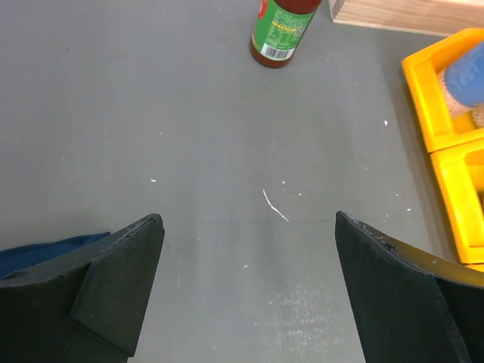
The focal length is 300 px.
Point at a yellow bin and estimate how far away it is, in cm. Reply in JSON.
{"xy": [442, 132], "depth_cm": 31.9}
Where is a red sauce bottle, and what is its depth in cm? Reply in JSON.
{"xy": [283, 19], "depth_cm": 27.5}
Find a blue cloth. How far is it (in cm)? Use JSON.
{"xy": [17, 259], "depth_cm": 22.2}
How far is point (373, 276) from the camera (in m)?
0.102
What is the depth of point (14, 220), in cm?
24.9
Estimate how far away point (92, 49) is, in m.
0.305
